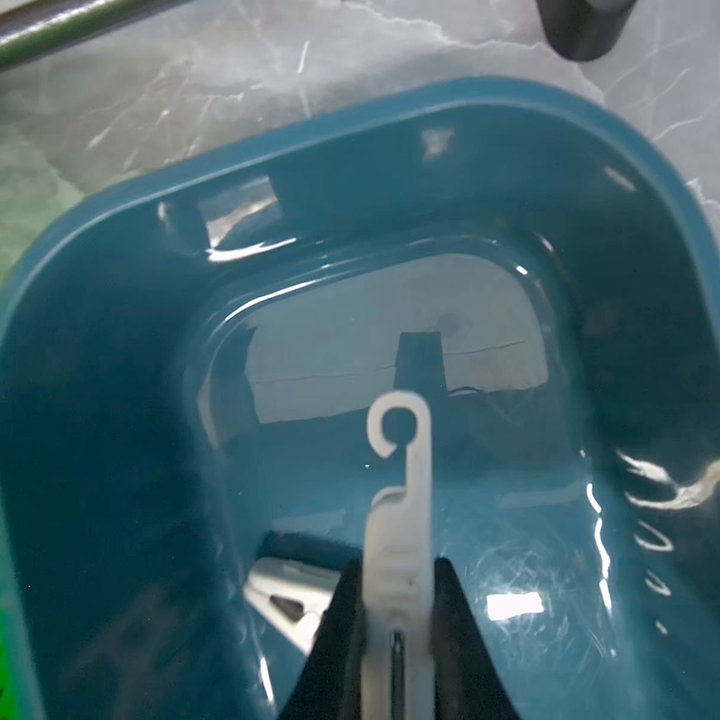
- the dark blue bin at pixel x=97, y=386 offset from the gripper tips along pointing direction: 3 centimeters
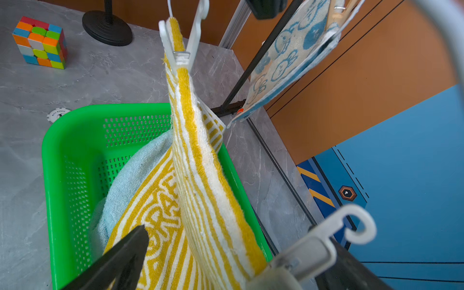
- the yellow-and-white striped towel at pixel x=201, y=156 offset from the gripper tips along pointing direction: 4 centimeters
